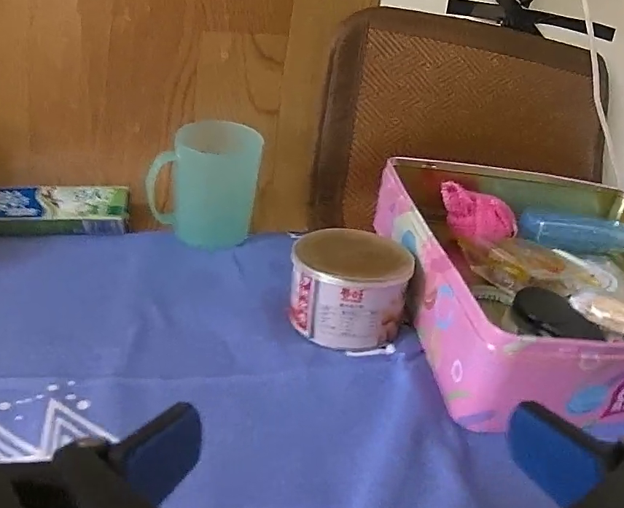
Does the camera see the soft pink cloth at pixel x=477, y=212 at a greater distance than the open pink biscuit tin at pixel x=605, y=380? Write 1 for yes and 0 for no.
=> 1
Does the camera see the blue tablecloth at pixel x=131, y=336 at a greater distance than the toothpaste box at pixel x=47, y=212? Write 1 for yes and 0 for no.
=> 0
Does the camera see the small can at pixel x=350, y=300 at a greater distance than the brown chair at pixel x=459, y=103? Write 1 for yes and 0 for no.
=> 0
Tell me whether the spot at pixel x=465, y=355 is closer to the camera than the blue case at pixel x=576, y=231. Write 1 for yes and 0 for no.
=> 1
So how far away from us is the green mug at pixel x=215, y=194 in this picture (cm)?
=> ~45.9 centimetres.
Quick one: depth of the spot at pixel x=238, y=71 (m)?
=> ~0.512 metres.
